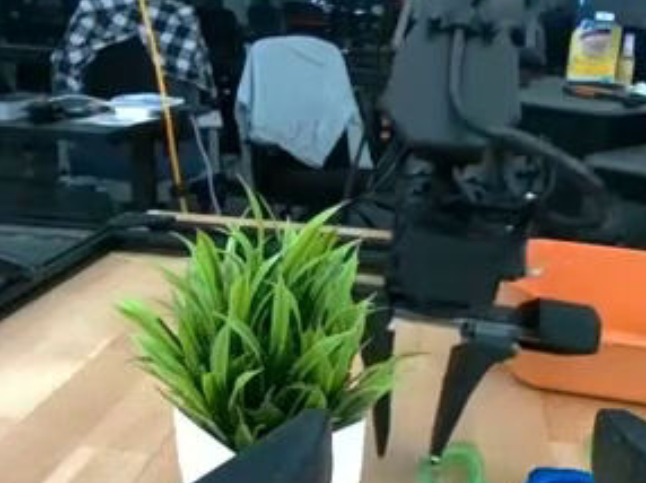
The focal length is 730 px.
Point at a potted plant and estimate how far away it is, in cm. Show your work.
Position in the image: (247, 344)
Endpoints: (175, 411), (360, 343)
Size in the image = √((360 - 175)² + (411 - 343)²) = 197 px
Actual size ≈ 8.3 cm
Distance = focal length × actual size / size in the image = 730 × 8.3 / 197 = 30.8 cm
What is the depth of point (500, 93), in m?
0.339
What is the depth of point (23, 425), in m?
0.446
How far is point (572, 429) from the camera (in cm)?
48.9
